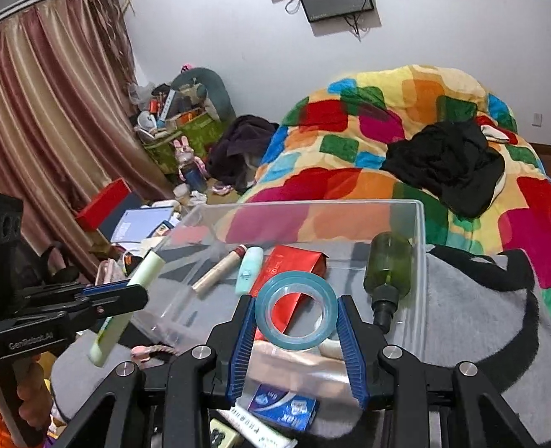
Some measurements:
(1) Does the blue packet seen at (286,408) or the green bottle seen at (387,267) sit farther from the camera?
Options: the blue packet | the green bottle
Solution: the green bottle
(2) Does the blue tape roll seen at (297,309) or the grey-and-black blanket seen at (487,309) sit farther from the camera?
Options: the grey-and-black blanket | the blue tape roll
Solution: the blue tape roll
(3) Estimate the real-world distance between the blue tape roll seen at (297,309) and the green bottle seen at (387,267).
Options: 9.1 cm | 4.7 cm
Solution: 9.1 cm
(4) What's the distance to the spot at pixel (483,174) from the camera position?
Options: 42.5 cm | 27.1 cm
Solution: 42.5 cm
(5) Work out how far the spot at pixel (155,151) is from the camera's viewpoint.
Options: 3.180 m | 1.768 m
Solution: 1.768 m
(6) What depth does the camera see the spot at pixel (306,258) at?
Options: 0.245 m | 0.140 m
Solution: 0.245 m
